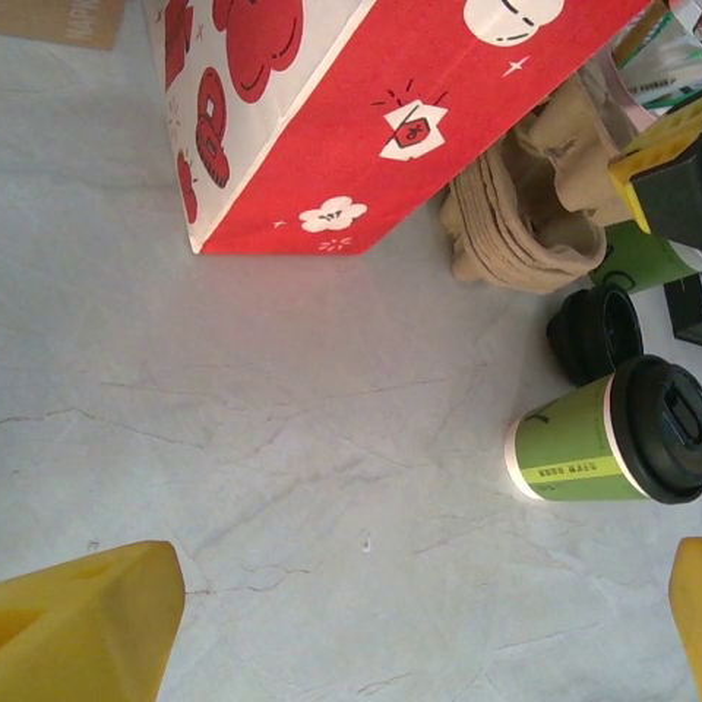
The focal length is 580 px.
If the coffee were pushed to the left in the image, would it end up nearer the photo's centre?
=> yes
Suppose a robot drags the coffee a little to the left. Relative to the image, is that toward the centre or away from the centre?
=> toward the centre
